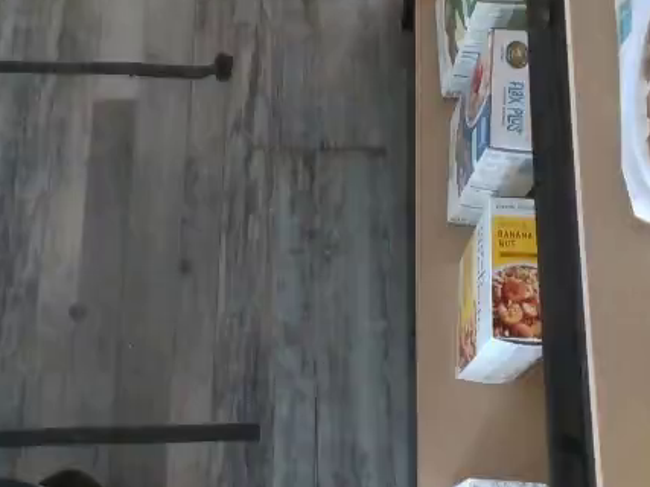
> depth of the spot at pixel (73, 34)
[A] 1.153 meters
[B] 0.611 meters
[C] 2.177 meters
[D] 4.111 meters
[A]
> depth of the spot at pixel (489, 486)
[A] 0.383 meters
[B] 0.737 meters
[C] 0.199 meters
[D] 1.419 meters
[B]
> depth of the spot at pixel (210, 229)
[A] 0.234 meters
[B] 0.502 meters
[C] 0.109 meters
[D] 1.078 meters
[D]
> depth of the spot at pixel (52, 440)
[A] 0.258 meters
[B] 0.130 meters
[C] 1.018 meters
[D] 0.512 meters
[C]
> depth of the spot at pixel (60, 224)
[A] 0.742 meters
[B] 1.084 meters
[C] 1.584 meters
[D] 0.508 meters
[B]
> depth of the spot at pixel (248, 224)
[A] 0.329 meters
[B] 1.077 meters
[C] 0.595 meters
[B]
